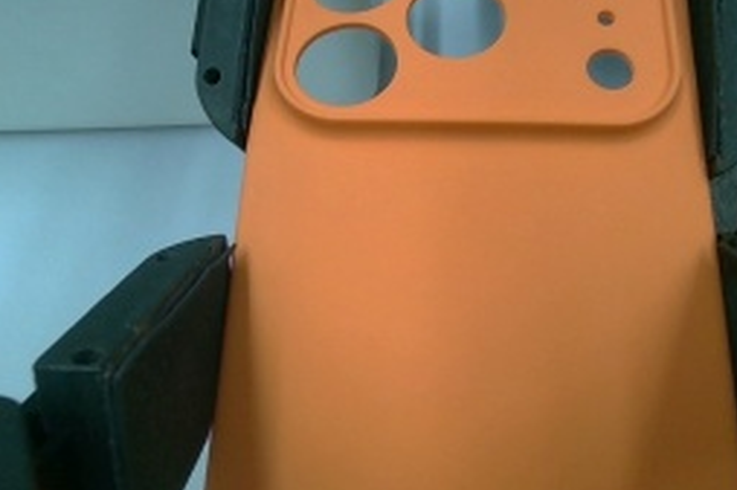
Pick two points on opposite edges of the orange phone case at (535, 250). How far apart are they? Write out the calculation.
Physical size: about 7.0 cm
Edges: (239, 250), (715, 250)
Size in the image = 715 - 239 = 476 px
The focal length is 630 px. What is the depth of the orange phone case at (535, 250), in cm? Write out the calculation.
Depth = focal length * physical size / size in the image = 630 * 7.0 / 476 = 9.3 cm
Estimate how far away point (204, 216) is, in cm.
26.4
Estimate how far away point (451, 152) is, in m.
0.096
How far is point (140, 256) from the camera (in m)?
0.256
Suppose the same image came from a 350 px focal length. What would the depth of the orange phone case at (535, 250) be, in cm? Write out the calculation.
Depth = focal length * physical size / size in the image = 350 * 7.0 / 476 = 5.1 cm
